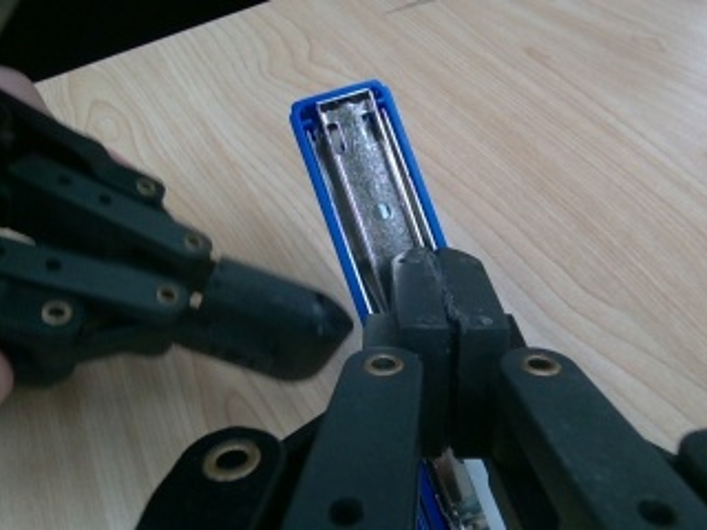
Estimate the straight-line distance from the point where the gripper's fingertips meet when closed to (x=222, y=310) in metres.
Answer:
0.051

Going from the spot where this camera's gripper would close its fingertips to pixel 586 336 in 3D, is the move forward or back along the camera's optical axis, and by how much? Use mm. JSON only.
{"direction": "forward", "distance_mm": 50}

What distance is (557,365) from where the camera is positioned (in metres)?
0.069

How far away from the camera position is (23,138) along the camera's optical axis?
0.123 m

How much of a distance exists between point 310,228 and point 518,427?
15.6 cm

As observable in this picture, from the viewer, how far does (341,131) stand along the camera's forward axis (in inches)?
4.58

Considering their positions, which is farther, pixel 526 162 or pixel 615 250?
pixel 526 162

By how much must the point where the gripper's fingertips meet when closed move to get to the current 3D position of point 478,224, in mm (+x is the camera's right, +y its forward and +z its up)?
(34, 86, 24)

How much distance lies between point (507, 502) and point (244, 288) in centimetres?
8.0

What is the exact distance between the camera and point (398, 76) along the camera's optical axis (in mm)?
270

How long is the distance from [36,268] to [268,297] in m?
0.049

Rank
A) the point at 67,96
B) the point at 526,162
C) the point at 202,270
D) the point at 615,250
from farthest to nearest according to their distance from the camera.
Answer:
the point at 67,96 → the point at 526,162 → the point at 615,250 → the point at 202,270

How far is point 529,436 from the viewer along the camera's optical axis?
6.0 centimetres

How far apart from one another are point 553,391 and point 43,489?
16.6 centimetres

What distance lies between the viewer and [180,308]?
0.113 meters

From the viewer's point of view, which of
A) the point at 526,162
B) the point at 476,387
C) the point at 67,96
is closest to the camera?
the point at 476,387

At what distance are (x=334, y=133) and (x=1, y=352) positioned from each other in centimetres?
8.3

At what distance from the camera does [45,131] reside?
124mm

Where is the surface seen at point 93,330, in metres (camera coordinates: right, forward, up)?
(-0.056, 0.108, -0.014)

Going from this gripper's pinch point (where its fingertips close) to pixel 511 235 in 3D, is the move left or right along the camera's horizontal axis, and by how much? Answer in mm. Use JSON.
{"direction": "right", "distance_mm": 46}

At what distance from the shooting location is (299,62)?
0.291 m

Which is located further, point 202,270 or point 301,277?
point 301,277

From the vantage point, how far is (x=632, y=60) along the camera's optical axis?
253 mm

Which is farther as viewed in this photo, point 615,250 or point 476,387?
point 615,250

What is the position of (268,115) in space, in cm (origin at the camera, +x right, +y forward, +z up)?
(-4.5, 26.2, 8.0)

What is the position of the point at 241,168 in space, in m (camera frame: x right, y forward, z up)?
(-0.053, 0.238, 0.047)
